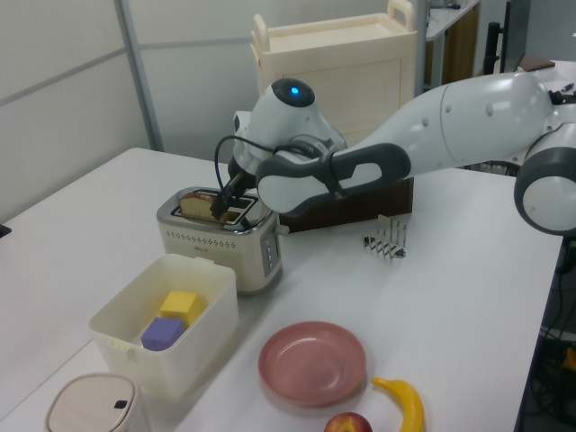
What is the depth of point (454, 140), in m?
0.686
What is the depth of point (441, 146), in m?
0.700
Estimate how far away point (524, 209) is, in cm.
62.6
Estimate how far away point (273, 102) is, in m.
0.843
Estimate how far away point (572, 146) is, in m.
0.604
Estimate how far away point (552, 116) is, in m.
0.652
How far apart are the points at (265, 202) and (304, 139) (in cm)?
11.9
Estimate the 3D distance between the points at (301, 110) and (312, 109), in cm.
2.3
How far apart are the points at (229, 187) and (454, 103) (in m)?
0.475
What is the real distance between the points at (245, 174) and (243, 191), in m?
0.067
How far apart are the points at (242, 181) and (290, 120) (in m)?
0.192
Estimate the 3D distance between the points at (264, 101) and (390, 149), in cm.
24.1
